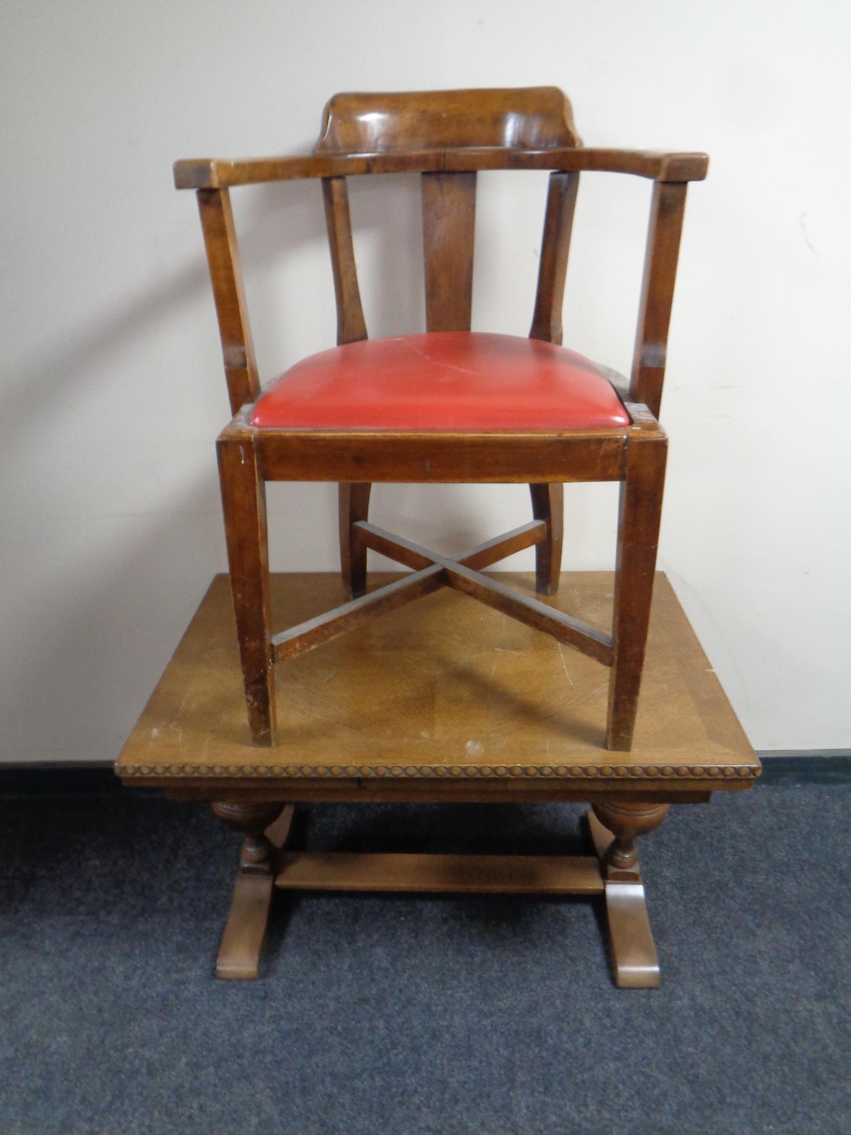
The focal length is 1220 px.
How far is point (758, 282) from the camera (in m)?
1.806
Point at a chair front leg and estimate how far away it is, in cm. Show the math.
Location: (633, 576)
Endpoints: (617, 749), (647, 431)
Span in the image = √((647 - 617)² + (749 - 431)²) = 319 px
Real span ≈ 37.9 cm
Depth = focal length · real span / span in the image = 1220 · 37.9 / 319 = 144.9 cm
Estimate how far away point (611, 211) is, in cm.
176.6
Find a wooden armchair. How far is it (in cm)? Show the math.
Location: (447, 378)
Endpoints: (438, 587), (451, 92)
Span in the image = √((451 - 438)² + (587 - 92)²) = 495 px
Real span ≈ 60.0 cm
Depth = focal length · real span / span in the image = 1220 · 60.0 / 495 = 147.9 cm
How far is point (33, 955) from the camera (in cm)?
182.4
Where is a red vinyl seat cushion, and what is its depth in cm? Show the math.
Location: (441, 386)
Endpoints: (257, 399), (611, 386)
Span in the image = √((611 - 257)² + (399 - 386)²) = 354 px
Real span ≈ 41.5 cm
Depth = focal length · real span / span in the image = 1220 · 41.5 / 354 = 143.0 cm
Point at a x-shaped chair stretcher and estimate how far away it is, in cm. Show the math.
Location: (438, 577)
Endpoints: (274, 635), (608, 635)
Span in the image = 608 - 274 = 334 px
Real span ≈ 45.5 cm
Depth = focal length · real span / span in the image = 1220 · 45.5 / 334 = 166.2 cm
